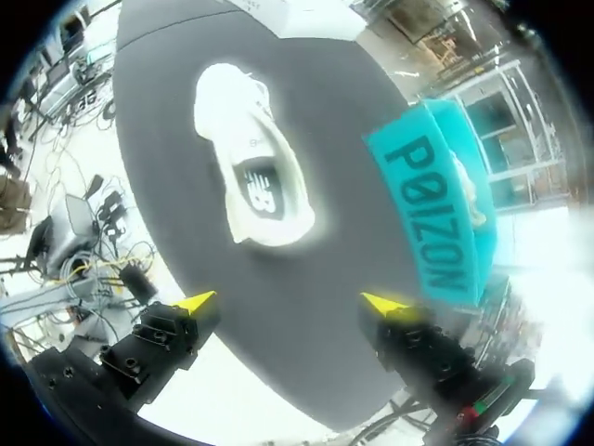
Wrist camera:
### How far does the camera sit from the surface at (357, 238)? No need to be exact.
Approximately 32 centimetres

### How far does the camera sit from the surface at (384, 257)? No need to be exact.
Approximately 34 centimetres

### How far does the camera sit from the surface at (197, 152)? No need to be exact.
Approximately 25 centimetres

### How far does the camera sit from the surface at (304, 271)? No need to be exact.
Approximately 29 centimetres

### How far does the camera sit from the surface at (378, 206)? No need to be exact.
Approximately 34 centimetres

